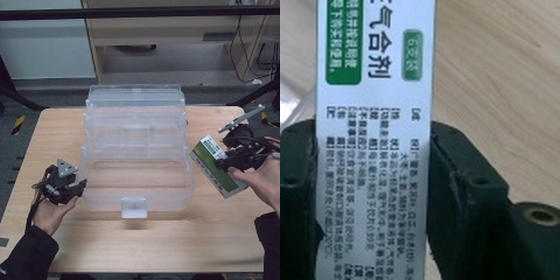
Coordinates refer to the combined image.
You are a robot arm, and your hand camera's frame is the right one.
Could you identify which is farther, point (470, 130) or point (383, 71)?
point (470, 130)

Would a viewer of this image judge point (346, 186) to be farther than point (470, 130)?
No

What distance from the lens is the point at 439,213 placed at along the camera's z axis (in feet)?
0.296

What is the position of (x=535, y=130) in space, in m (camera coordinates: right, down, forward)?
(0.099, -0.009, 0.378)

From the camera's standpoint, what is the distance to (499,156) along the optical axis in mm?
363

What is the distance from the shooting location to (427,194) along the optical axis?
0.098m

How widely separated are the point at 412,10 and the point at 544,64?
1.065 feet

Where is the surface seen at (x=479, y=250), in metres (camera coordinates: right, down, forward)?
(0.011, 0.021, 0.081)

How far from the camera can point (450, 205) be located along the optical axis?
84 mm

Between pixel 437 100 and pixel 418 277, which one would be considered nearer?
pixel 418 277

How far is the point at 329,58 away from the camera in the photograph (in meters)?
0.091

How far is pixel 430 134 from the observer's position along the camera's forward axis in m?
0.098

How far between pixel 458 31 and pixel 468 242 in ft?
1.050

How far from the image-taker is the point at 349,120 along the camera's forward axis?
9.3cm

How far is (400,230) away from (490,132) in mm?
277

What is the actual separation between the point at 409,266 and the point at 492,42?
12.49 inches

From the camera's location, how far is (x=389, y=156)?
0.314ft
